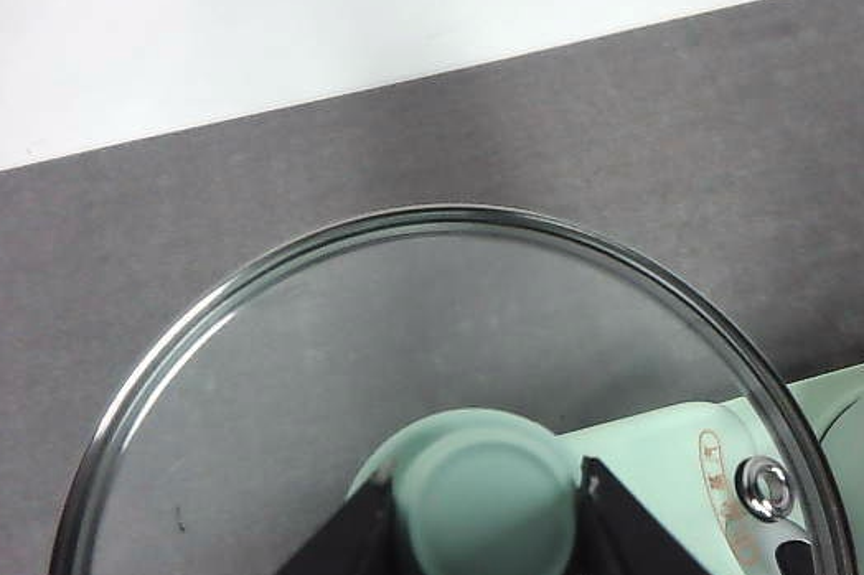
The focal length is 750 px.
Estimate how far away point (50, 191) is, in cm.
52.8
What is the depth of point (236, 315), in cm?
16.5
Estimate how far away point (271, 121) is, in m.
0.553
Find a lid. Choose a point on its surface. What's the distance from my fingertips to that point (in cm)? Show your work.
Where the fingertips would meet: at (493, 490), depth ≈ 12.3 cm
Lid: at (322, 384), depth ≈ 45.1 cm
Forward = object depth - fingertip depth = 45.1 - 12.3 = 32.8 cm
Right of the fingertips ≈ -10.0 cm
Down from the fingertips ≈ 1.5 cm
Straight-line distance = √(forward² + right² + down²) = √(32.8² + (-10.0)² + 1.5²) = 34.3 cm
